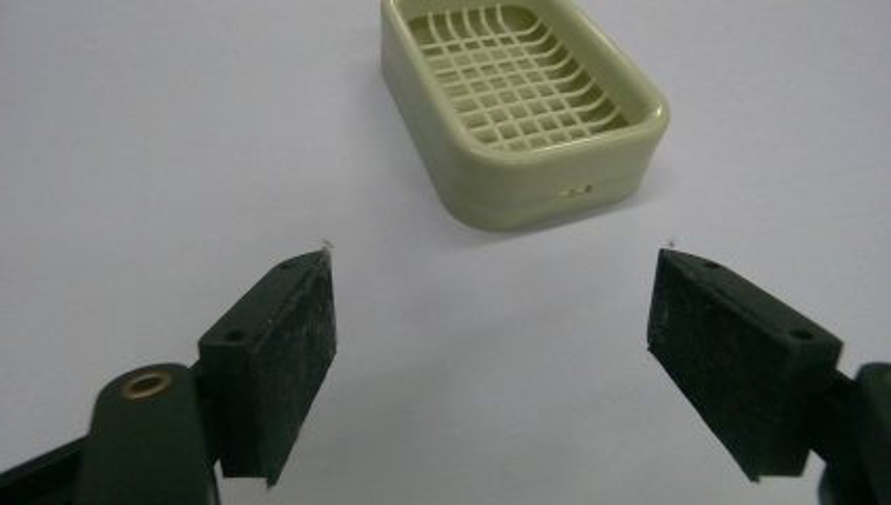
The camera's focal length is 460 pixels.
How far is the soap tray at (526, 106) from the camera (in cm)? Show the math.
Actual size ≈ 10.2 cm
Edges: (402, 115), (669, 115)
Size in the image = 669 - 402 = 267 px
Distance = focal length · actual size / size in the image = 460 · 10.2 / 267 = 17.6 cm
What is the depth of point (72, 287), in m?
0.144
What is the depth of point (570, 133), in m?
0.179
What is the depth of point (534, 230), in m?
0.169
